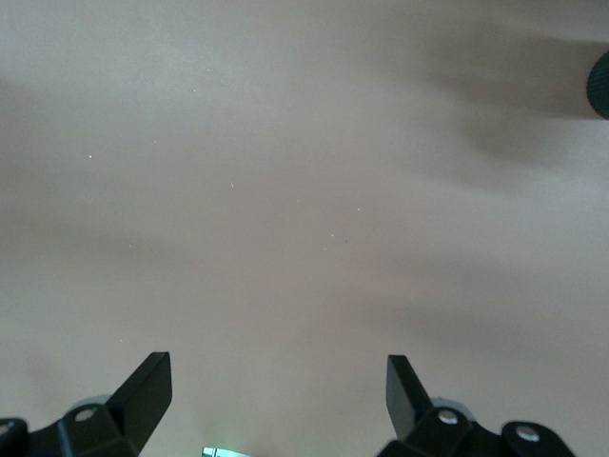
In the depth comparison of point (x=458, y=21) and point (x=45, y=315), the closer one is point (x=458, y=21).
In the comparison between point (x=348, y=89) and point (x=364, y=435), the closer to the camera is point (x=348, y=89).
Point (x=551, y=72) and point (x=185, y=238) sit about 574 mm from each other.
Going straight from point (x=364, y=435) to point (x=518, y=259) covers 394 mm.
The camera is separated from point (x=551, y=72) by 492 mm.
The range from the camera to point (x=185, y=238) is 577 mm.
The actual distance between point (x=45, y=315) and point (x=458, y=21) is close to 787 mm.
Point (x=518, y=259) has a depth from the camera of 553 mm.
